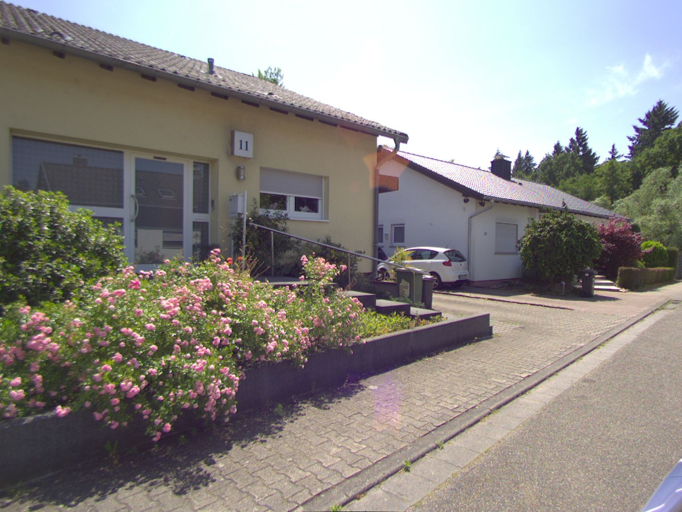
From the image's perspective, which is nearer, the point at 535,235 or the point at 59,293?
the point at 59,293

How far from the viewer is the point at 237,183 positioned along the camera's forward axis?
317 inches

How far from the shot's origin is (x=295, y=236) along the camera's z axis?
8.87 meters

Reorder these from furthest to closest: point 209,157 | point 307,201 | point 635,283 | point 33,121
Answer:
point 635,283 → point 307,201 → point 209,157 → point 33,121

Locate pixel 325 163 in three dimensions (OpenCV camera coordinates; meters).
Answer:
(-0.35, -1.96, 9.32)

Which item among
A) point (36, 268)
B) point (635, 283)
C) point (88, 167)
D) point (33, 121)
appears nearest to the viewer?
point (36, 268)

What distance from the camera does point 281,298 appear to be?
4848 millimetres

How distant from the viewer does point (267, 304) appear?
4717 mm

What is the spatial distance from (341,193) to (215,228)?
302cm

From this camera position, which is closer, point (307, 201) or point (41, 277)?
point (41, 277)

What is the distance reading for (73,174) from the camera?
22.3ft

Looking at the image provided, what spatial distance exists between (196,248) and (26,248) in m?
4.12

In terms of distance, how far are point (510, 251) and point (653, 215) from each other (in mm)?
44055

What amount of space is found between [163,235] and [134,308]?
15.2ft

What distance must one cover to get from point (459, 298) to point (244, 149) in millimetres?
8527

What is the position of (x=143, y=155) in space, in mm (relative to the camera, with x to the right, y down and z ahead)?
(-3380, -1668, 7351)

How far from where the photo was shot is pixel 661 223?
49.6m

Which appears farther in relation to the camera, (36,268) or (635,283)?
(635,283)

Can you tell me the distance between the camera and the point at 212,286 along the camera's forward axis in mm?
4064

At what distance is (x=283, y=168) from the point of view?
877 centimetres

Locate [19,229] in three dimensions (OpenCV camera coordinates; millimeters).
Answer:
(-2813, -223, 3801)

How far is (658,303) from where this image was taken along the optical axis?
12.6 m

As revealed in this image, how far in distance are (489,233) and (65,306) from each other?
16.8m
